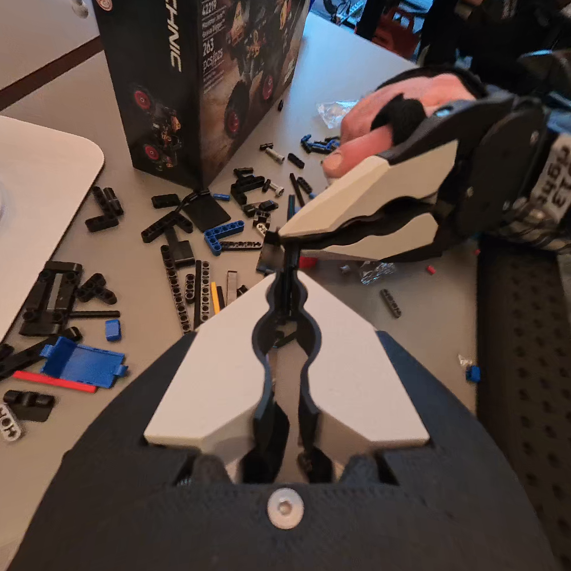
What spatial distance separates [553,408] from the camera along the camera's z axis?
24.1cm

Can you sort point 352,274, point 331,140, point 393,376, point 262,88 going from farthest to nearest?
point 331,140
point 262,88
point 352,274
point 393,376

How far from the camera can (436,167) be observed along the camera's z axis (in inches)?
6.28

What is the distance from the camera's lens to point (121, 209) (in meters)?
0.258

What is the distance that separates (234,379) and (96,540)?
4.0 cm

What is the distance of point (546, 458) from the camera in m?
0.217

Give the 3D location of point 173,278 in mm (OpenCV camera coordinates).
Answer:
(-89, -5, 234)

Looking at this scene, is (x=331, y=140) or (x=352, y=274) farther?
(x=331, y=140)

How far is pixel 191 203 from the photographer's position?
28.0 cm

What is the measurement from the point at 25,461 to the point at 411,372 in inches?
8.49

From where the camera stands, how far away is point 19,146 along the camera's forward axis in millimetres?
264

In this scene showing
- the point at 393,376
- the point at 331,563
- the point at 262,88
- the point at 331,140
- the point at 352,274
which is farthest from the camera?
the point at 331,140

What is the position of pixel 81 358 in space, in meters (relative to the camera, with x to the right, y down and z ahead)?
(-0.136, 0.049, 0.193)

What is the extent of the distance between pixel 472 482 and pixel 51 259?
0.279 m

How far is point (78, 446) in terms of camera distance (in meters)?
0.060

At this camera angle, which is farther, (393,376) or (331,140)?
(331,140)

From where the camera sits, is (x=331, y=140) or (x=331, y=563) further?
(x=331, y=140)

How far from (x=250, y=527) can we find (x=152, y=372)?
4.9 cm

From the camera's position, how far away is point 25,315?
0.195 meters

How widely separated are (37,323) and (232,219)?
170mm

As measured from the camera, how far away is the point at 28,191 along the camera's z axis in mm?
245

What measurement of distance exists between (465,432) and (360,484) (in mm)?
28

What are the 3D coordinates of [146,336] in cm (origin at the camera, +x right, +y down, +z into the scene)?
(-10.1, 3.8, 21.3)
